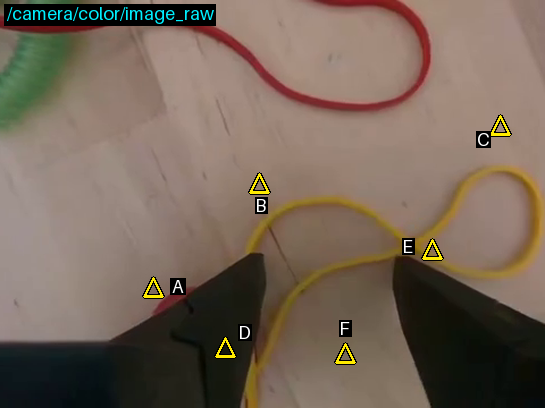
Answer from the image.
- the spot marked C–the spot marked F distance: 3.3 in.
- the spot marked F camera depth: 4.3 in.
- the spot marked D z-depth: 2.8 in.
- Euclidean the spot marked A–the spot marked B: 1.7 in.
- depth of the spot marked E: 4.2 in.
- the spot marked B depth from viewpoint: 4.3 in.
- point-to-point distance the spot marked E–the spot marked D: 2.7 in.
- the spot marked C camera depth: 4.2 in.
